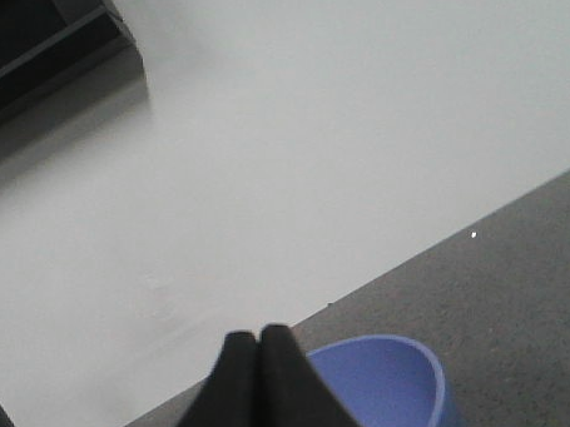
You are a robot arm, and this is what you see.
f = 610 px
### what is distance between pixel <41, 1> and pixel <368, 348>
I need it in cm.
44.8 cm

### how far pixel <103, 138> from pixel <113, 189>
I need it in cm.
5.1 cm

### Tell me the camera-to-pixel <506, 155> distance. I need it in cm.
60.8 cm

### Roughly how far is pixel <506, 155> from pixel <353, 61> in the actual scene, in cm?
17.5 cm

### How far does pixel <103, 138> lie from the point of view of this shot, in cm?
58.7 cm

